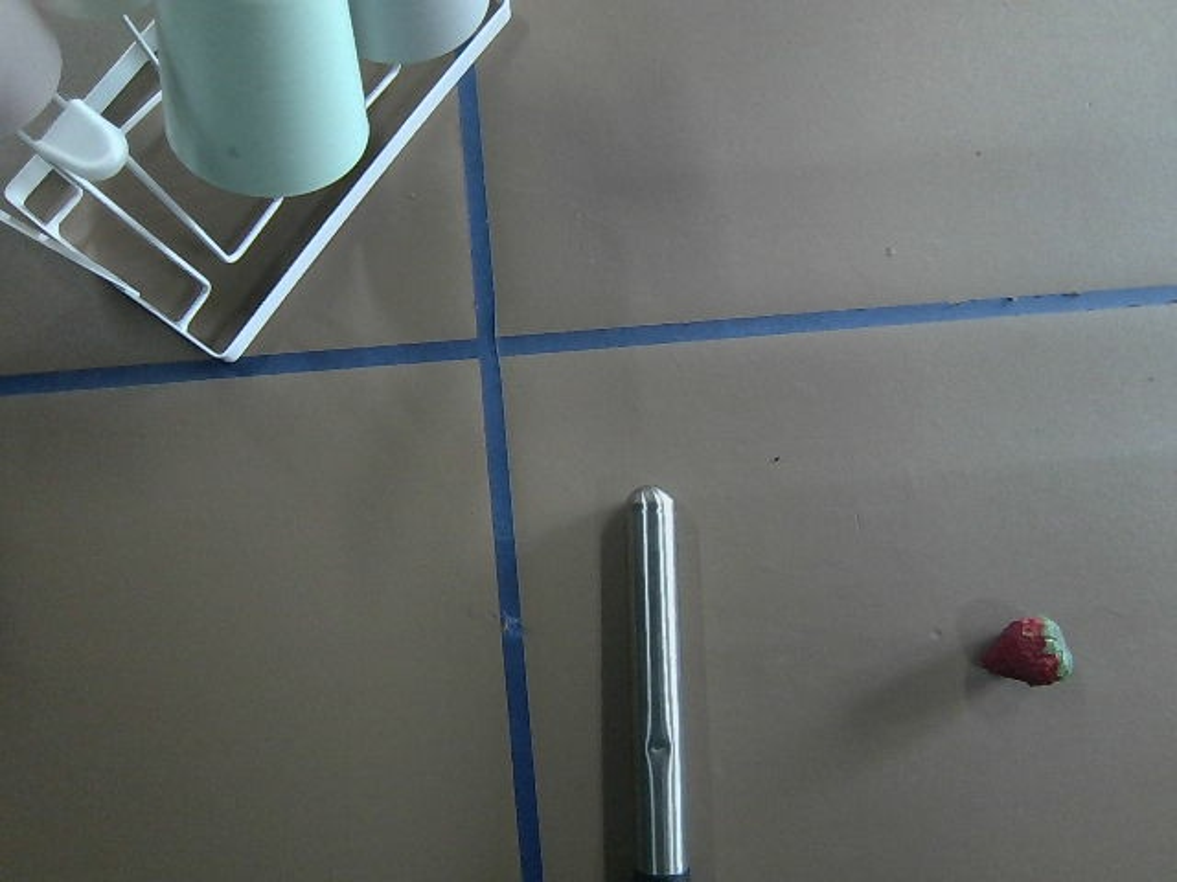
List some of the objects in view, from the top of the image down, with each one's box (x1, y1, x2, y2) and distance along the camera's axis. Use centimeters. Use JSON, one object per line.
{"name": "light green cup", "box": [156, 0, 370, 197], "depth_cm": 29.0}
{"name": "white wire rack", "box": [0, 0, 511, 362], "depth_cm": 40.7}
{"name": "silver metal rod", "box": [629, 487, 690, 878], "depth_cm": 38.0}
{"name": "red strawberry", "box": [982, 617, 1074, 685], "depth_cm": 38.8}

